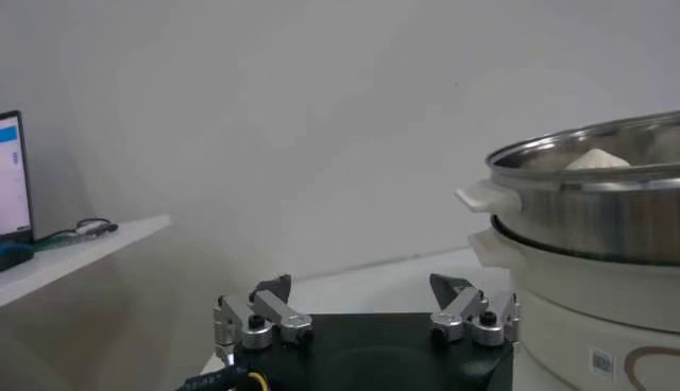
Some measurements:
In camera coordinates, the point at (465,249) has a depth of 70.1 cm.
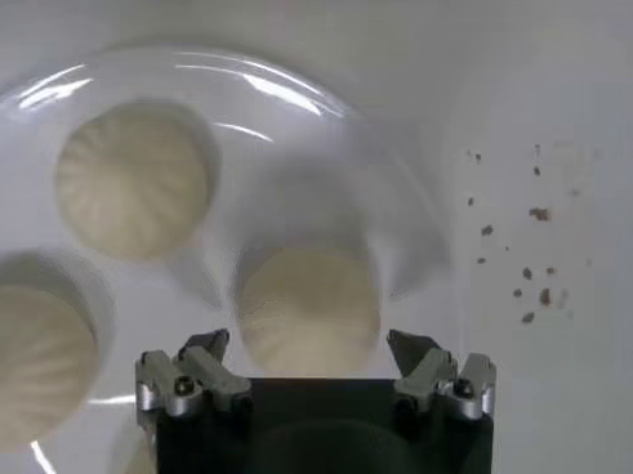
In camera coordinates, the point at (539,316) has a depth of 29.1 cm.
